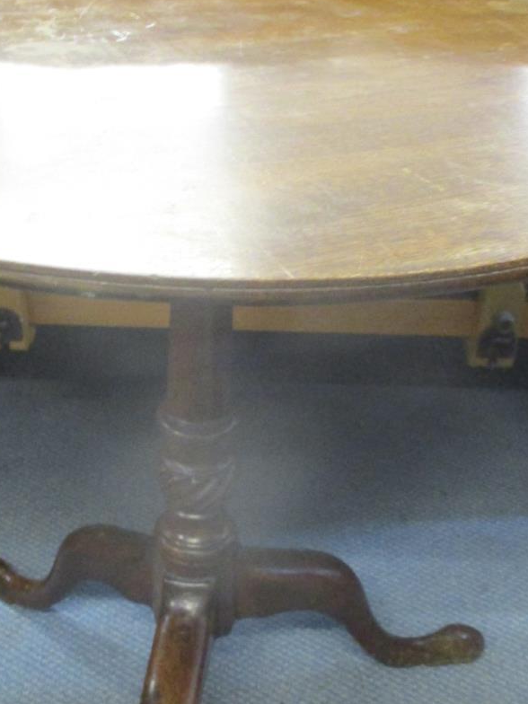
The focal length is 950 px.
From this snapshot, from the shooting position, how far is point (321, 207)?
608 mm

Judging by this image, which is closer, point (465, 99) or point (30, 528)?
point (465, 99)

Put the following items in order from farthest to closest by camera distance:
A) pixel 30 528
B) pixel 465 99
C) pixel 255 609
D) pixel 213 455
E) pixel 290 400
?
pixel 290 400 → pixel 30 528 → pixel 255 609 → pixel 213 455 → pixel 465 99

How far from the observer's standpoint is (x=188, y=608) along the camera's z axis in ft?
3.37

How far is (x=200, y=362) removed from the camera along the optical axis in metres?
0.89

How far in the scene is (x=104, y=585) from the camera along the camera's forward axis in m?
1.28

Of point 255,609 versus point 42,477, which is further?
point 42,477

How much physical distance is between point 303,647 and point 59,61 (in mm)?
773

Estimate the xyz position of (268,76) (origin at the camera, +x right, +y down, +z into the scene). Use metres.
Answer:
(0.00, -0.24, 0.83)

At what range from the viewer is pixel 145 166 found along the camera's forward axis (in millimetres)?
642

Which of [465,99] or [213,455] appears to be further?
[213,455]

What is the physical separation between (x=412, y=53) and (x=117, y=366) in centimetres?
100

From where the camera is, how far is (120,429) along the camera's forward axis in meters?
1.59

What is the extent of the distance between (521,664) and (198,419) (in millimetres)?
577

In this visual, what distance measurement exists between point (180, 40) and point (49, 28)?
131mm

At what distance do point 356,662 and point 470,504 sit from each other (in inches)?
14.6

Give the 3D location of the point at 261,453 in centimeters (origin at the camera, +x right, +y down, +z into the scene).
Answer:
(0, 17, 156)

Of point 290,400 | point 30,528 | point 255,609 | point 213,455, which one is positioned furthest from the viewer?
point 290,400

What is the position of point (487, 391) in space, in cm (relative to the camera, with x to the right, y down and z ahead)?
(40, 7, 174)

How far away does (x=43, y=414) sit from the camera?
1620 millimetres

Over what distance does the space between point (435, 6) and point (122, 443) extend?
2.77 ft

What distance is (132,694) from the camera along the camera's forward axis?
1139mm

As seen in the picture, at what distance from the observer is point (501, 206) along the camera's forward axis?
2.02 ft
